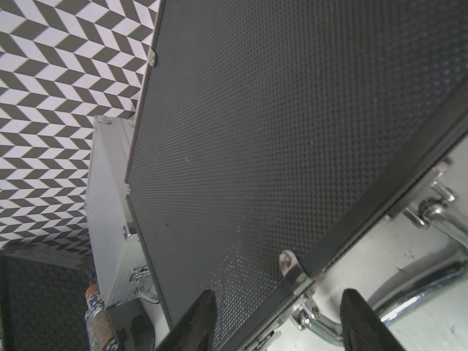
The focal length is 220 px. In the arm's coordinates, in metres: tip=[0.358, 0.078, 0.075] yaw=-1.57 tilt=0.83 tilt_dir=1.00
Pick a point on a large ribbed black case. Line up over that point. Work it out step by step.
Large ribbed black case: at (319, 83)
Going straight down, the gripper lands at: (271, 285)
Error right in the image ≈ 0.021 m
Error up in the image ≈ 0.085 m
Image right, in the arm's axes = (cos(yaw), sin(yaw)) = (cos(-1.57), sin(-1.57)) = (0.001, -1.000)
Image up, in the arm's axes = (-sin(yaw), cos(yaw)) = (1.000, 0.001)
Move = error right × image right + error up × image up = 0.021 × (0.001, -1.000) + 0.085 × (1.000, 0.001) = (0.085, -0.021) m
Target = tip + move = (0.358, 0.078) + (0.085, -0.021) = (0.443, 0.057) m
Length of the move = √(0.085² + (-0.021)²) = 0.088 m
Lined up to begin with (within 0.02 m)? 0.088 ≥ 0.02, so no
